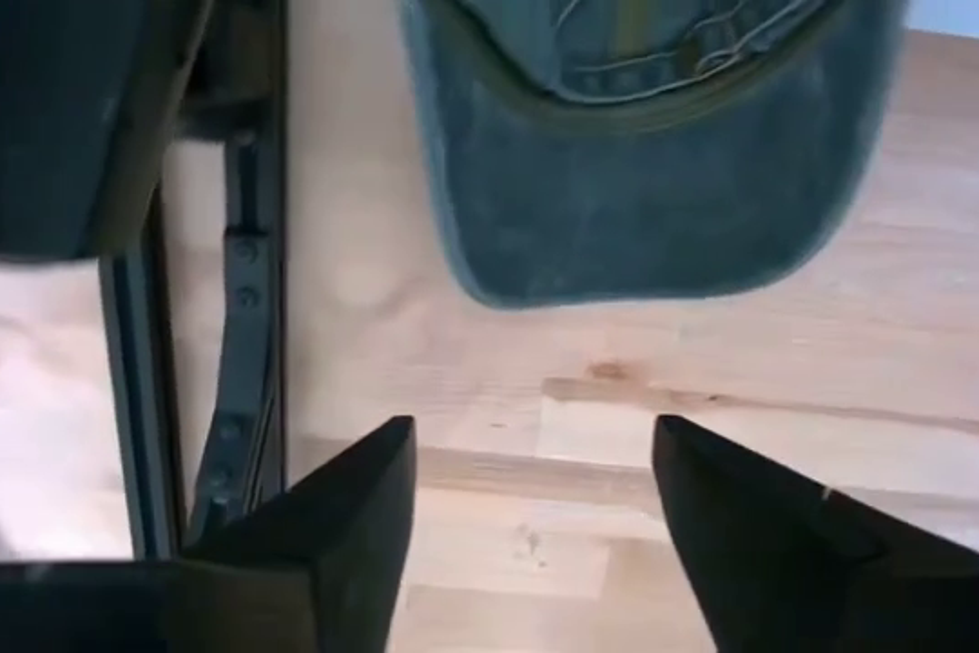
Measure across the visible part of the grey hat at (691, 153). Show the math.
Real span ≈ 16.1 cm
Endpoints: (426, 153), (869, 153)
Span in pixels = 869 − 426 = 443 px
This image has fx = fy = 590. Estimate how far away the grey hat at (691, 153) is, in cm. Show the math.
Depth = focal length × real span ÷ span in pixels = 590 × 16.1 ÷ 443 = 21.4 cm
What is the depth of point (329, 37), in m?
0.228
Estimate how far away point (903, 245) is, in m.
0.265
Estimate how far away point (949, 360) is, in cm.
28.8
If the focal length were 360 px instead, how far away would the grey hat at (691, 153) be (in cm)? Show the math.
Depth = focal length × real span ÷ span in pixels = 360 × 16.1 ÷ 443 = 13.1 cm
